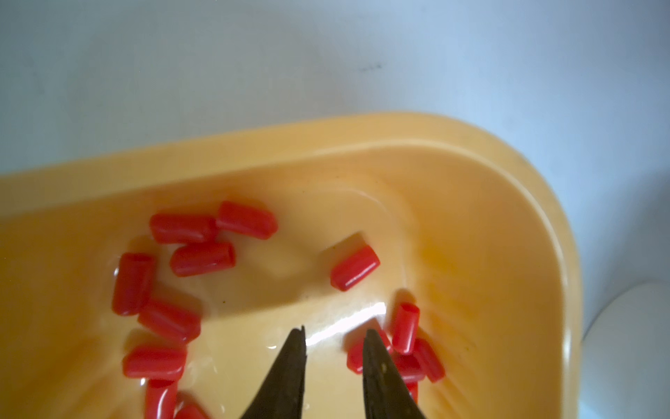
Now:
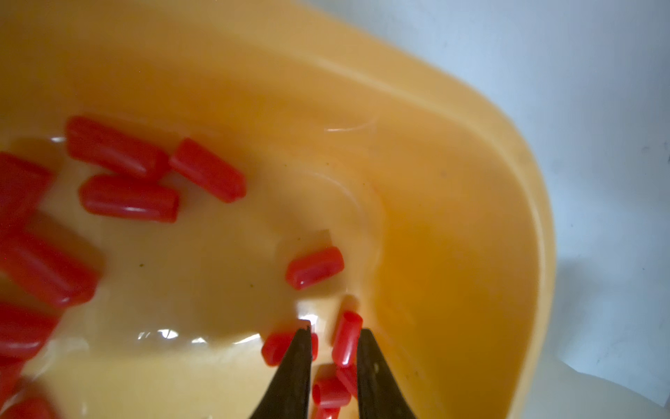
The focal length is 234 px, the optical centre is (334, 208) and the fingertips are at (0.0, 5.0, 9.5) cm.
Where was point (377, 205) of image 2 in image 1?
[394, 195]
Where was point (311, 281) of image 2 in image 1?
[354, 282]
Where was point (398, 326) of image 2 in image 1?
[450, 304]
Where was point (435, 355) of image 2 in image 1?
[486, 327]
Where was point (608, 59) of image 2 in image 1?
out of view
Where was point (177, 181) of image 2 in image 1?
[226, 235]
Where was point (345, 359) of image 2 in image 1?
[406, 347]
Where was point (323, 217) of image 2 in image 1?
[351, 222]
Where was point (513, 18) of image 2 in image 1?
out of view
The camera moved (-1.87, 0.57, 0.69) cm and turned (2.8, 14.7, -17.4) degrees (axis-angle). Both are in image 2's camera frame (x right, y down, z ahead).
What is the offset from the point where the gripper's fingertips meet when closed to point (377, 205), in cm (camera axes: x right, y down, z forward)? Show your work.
Match in image 1: (394, 195)
Lens distortion: small
Without the rotation = (394, 195) rotated by (-2.8, -14.7, 17.4) degrees = (333, 216)
Parallax in x = 333 − 377 = -44 px
Pixels from centre = 333 − 334 = -1 px
Depth = (focal length × move right − pixels from centre × move ahead) ÷ parallax = (234 × (-1.87) − (-1) × 0.69) ÷ (-44) = (-437.58 − (-0.69)) ÷ (-44) = -436.89 ÷ (-44) = 9.9 cm
Right of the camera = (x − centre x) × depth ÷ focal length = (377 − 334) × 9.9 ÷ 234 = 1.8 cm
Down from the camera = (y − centre y) × depth ÷ focal length = (205 − 208) × 9.9 ÷ 234 = -0.1 cm
Offset = (right, down, depth) − fingertips = (1.8, -0.1, 9.9) − (0.0, 5.0, 9.5) = (1.8, -5.1, 0.4) cm
Between the fingers? no
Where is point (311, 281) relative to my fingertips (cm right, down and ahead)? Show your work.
Match in image 1: (354, 282)
Lens distortion: small
Without the rotation = (354, 282) rotated by (-2.8, -14.7, 17.4) degrees = (268, 290)
Parallax in x = 268 − 311 = -43 px
Pixels from centre = 268 − 334 = -66 px
Depth = (focal length × move right − pixels from centre × move ahead) ÷ parallax = (234 × (-1.87) − (-66) × 0.69) ÷ (-43) = (-437.58 − (-45.54)) ÷ (-43) = -392.04 ÷ (-43) = 9.1 cm
Right of the camera = (x − centre x) × depth ÷ focal length = (311 − 334) × 9.1 ÷ 234 = -0.9 cm
Down from the camera = (y − centre y) × depth ÷ focal length = (281 − 208) × 9.1 ÷ 234 = 2.8 cm
Offset = (right, down, depth) − fingertips = (-0.9, 2.8, 9.1) − (0.0, 5.0, 9.5) = (-0.9, -2.2, -0.4) cm
Between the fingers? no
